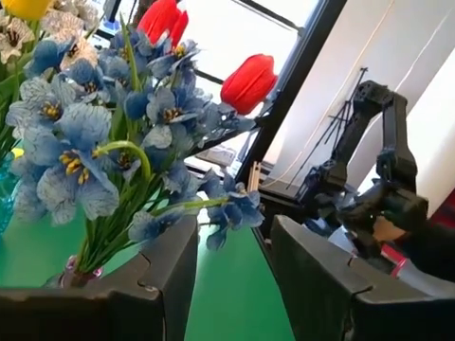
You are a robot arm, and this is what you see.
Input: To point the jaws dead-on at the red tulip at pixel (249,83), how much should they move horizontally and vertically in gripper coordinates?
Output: 2.2 centimetres right, then 4.2 centimetres up.
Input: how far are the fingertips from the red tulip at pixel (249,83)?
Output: Roughly 12.9 centimetres.
